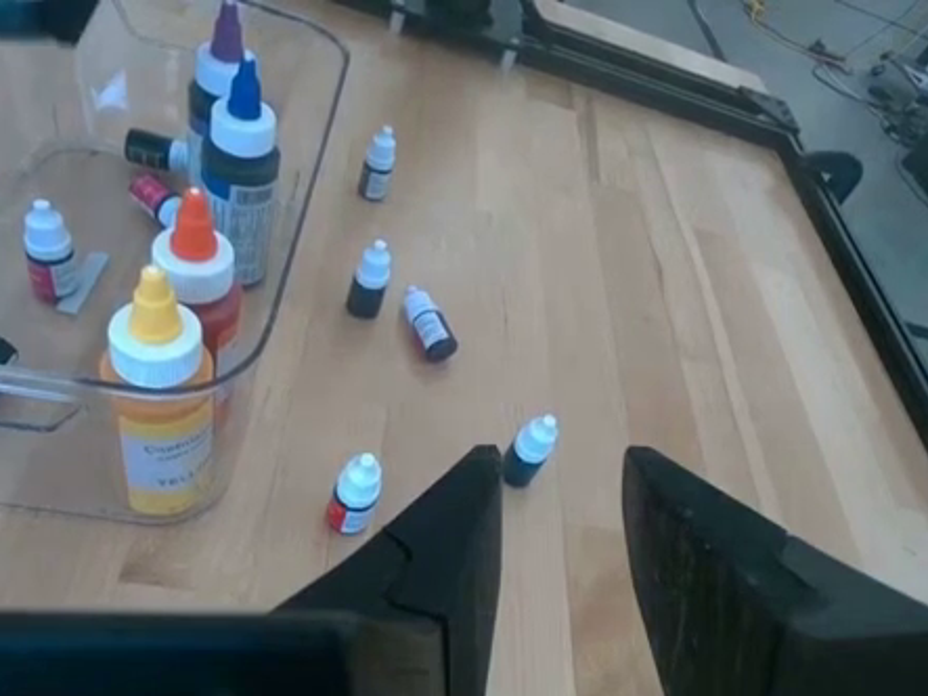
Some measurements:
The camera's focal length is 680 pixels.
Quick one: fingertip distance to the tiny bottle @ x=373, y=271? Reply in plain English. The fingertips are 0.269 m from the tiny bottle @ x=373, y=271.
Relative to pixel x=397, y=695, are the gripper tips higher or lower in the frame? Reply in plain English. In the frame, the gripper tips appear higher than pixel x=397, y=695.
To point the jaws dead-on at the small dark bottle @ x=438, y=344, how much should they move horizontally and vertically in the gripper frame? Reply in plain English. The alignment correction needed for the small dark bottle @ x=438, y=344 in the gripper's own frame is 0.042 m left and 0.056 m down.
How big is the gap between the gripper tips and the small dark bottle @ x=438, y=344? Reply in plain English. 0.260 m from the fingertips.
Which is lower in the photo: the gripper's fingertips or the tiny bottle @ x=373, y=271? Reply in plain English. The gripper's fingertips are lower in the photo.
